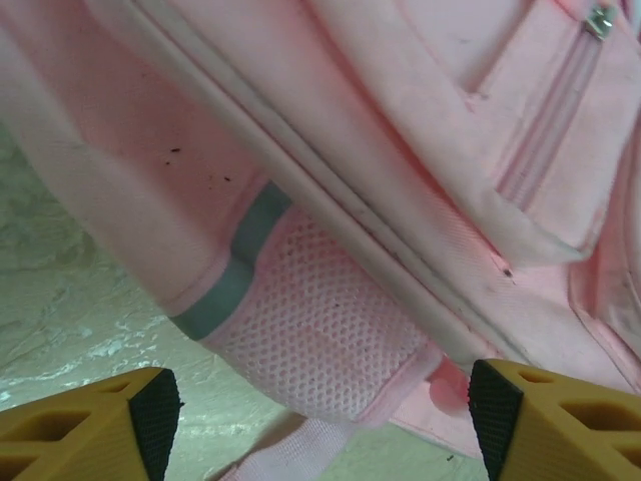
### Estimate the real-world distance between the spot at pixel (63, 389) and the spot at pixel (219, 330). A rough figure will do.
7 cm or so.

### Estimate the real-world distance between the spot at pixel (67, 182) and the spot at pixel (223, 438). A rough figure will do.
12 cm or so.

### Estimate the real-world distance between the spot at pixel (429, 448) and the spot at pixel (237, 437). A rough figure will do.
13 cm or so.

